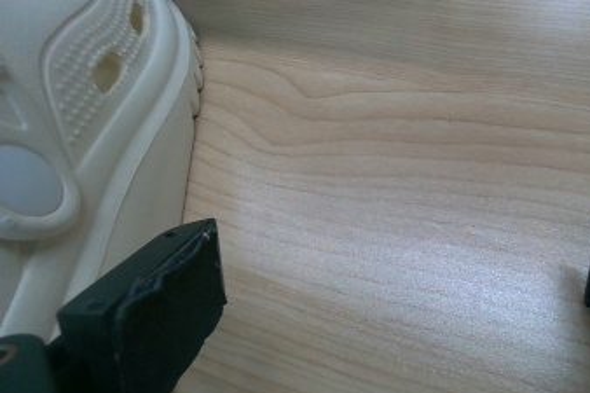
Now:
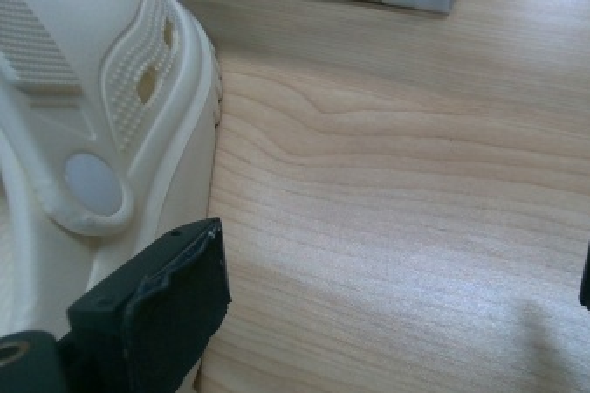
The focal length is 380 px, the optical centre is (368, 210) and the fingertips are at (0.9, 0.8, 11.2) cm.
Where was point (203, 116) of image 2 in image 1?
[177, 106]
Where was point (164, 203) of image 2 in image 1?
[124, 201]
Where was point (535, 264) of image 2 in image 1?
[547, 259]
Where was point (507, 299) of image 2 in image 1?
[514, 301]
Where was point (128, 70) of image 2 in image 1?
[80, 54]
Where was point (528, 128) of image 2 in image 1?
[537, 104]
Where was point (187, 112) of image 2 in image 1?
[157, 102]
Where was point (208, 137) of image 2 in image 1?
[184, 128]
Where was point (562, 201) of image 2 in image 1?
[579, 185]
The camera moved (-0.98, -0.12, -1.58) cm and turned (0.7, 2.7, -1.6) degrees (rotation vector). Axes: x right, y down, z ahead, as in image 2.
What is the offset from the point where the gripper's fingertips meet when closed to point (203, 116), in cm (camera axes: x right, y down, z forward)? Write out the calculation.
Match in image 1: (177, 106)
Lens distortion: small
Corrected for the turn = (177, 106) rotated by (-0.7, -2.7, 1.6) degrees = (158, 103)
Parallax in x = 158 - 203 = -45 px
Pixels from centre = 158 - 368 = -210 px
Depth = (focal length * move right - pixels from centre * move ahead) / parallax = (380 * (-0.98) - (-210) * (-1.58)) / (-45) = (-372.4 - 331.8) / (-45) = -704.2 / (-45) = 15.6 cm
Right of the camera = (x - centre x) * depth / focal length = (203 - 368) * 15.6 / 380 = -6.8 cm
Down from the camera = (y - centre y) * depth / focal length = (116 - 210) * 15.6 / 380 = -3.9 cm
From the fingertips = (right, down, depth) - fingertips = (-6.8, -3.9, 15.6) - (0.9, 0.8, 11.2) = (-7.7, -4.7, 4.4) cm
Between the fingers? no
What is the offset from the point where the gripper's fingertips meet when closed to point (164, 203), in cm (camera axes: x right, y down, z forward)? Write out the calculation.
Match in image 1: (124, 201)
Lens distortion: small
Corrected for the turn = (124, 201) rotated by (-0.7, -2.7, 1.6) degrees = (98, 198)
Parallax in x = 98 - 164 = -66 px
Pixels from centre = 98 - 368 = -270 px
Depth = (focal length * move right - pixels from centre * move ahead) / parallax = (380 * (-0.98) - (-270) * (-1.58)) / (-66) = (-372.4 - 426.6) / (-66) = -799 / (-66) = 12.1 cm
Right of the camera = (x - centre x) * depth / focal length = (164 - 368) * 12.1 / 380 = -6.5 cm
Down from the camera = (y - centre y) * depth / focal length = (203 - 210) * 12.1 / 380 = -0.2 cm
From the fingertips = (right, down, depth) - fingertips = (-6.5, -0.2, 12.1) - (0.9, 0.8, 11.2) = (-7.4, -1.0, 0.9) cm
Between the fingers? no
